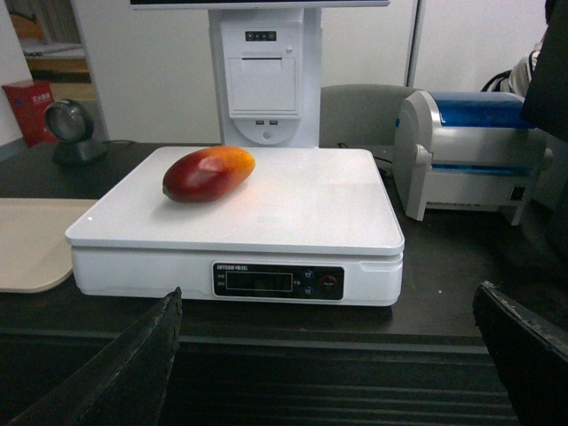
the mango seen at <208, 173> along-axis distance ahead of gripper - 29.3 centimetres.
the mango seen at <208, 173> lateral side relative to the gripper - Left.
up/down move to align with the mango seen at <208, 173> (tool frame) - 8.4 centimetres down.
